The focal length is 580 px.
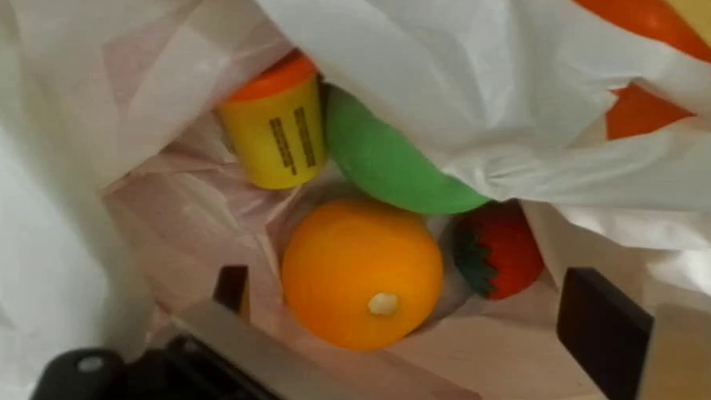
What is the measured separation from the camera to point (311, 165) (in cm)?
23.7

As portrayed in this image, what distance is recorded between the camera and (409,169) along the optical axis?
0.720 feet

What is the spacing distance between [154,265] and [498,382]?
0.201 m

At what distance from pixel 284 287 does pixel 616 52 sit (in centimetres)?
17.1

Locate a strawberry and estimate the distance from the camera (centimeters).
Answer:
[505,254], 29.0 centimeters

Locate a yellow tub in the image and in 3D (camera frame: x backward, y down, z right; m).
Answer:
[277,130], at (-0.218, -0.026, -0.029)

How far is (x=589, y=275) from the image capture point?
158mm

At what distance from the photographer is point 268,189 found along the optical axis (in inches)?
10.66

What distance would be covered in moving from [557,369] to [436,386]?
66mm

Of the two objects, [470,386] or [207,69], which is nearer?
[207,69]

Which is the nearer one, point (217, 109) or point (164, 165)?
point (217, 109)

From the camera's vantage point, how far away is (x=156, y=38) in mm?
177

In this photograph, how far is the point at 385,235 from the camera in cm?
25.3

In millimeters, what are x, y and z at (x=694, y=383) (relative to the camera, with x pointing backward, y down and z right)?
(-103, 30, 56)

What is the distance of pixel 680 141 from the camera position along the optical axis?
0.166 meters

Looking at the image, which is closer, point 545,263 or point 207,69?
point 207,69

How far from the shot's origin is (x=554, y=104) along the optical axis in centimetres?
15.9

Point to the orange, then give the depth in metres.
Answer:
(361,273), 0.251 metres

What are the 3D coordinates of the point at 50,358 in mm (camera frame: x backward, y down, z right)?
(-123, 35, -68)

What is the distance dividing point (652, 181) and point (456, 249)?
0.145m
